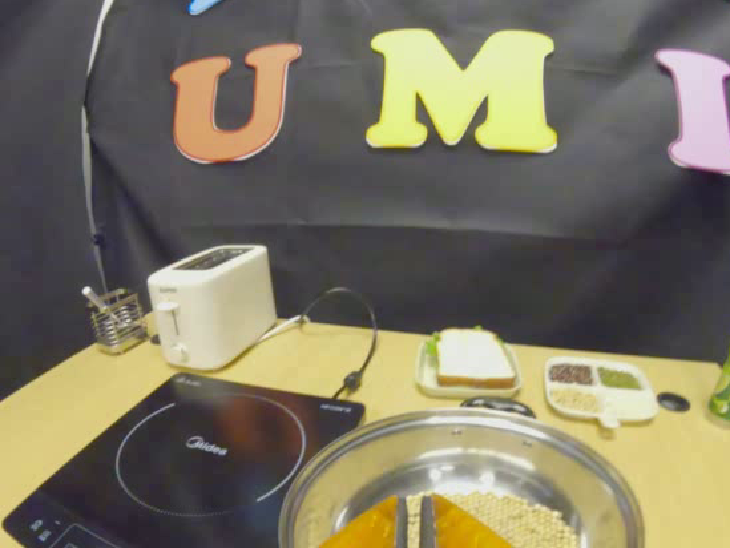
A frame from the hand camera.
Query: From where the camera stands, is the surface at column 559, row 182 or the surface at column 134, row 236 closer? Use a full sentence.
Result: Of the surface at column 134, row 236 and the surface at column 559, row 182, the one nearer the lens is the surface at column 559, row 182.
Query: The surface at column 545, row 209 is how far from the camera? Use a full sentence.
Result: Measured from the camera, the surface at column 545, row 209 is 0.727 m away.
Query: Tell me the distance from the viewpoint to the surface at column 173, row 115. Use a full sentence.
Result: The photo places the surface at column 173, row 115 at a depth of 0.802 m.
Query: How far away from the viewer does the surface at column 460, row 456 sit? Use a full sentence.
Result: The surface at column 460, row 456 has a depth from the camera of 0.355 m.
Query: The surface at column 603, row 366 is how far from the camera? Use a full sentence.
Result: By my estimate, the surface at column 603, row 366 is 0.553 m from the camera.
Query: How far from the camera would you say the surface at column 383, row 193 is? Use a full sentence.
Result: In camera coordinates, the surface at column 383, row 193 has a depth of 0.805 m.
